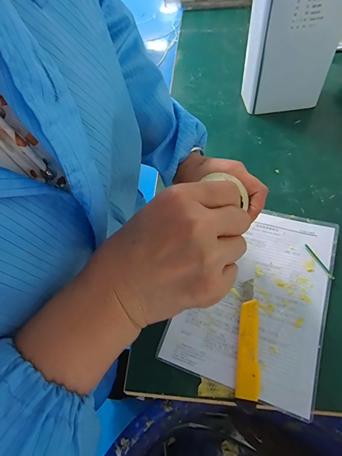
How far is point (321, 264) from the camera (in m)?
0.483
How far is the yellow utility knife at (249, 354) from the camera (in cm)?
43.0
